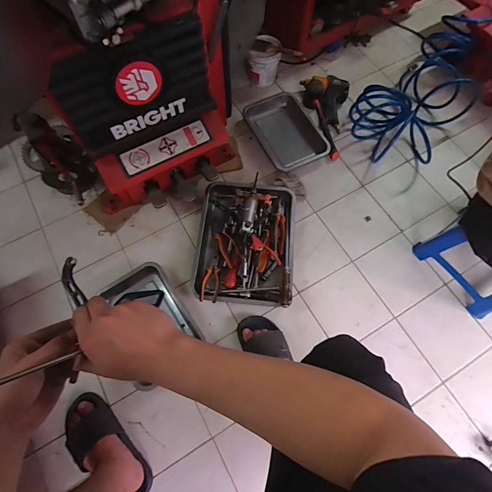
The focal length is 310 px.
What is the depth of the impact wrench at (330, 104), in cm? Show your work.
Edge pixels: (337, 77), (337, 133)
Actual size parallel to the image plane ≈ 20.9 cm
Size in the image = 133 - 77 = 56 px
Distance from the camera = focal length * actual size / size in the image = 310 * 20.9 / 56 = 115.7 cm
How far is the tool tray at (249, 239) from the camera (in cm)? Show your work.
Edge pixels: (256, 173), (256, 304)
Actual size parallel to the image plane ≈ 39.9 cm
Size in the image = 304 - 173 = 131 px
Distance from the camera = focal length * actual size / size in the image = 310 * 39.9 / 131 = 94.4 cm
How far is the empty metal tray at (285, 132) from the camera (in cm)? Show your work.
Edge pixels: (263, 98), (307, 164)
Actual size parallel to the image plane ≈ 28.6 cm
Size in the image = sqrt((307 - 263)^2 + (164 - 98)^2) = 79 px
Distance from the camera = focal length * actual size / size in the image = 310 * 28.6 / 79 = 112.2 cm
